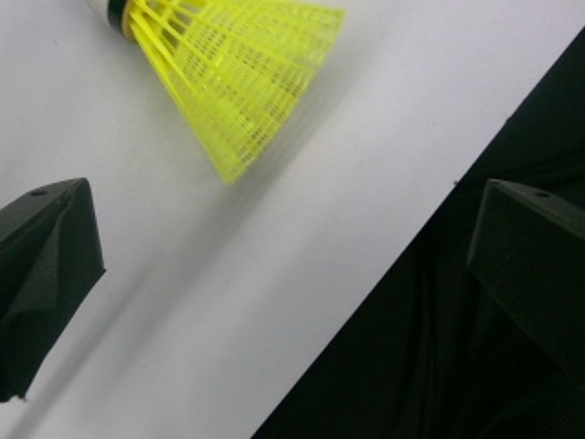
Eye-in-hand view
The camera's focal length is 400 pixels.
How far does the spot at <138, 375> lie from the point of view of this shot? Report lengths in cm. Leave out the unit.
17.5
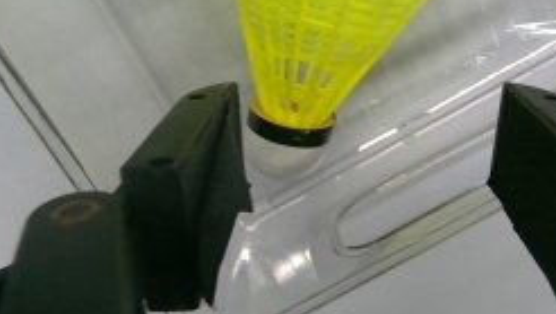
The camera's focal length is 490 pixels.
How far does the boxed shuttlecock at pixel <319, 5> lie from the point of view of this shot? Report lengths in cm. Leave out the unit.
12.3
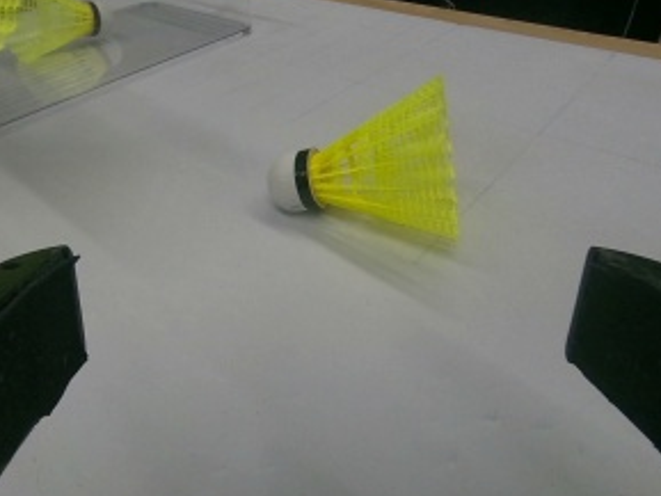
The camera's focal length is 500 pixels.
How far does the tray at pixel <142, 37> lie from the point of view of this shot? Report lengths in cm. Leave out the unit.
34.6
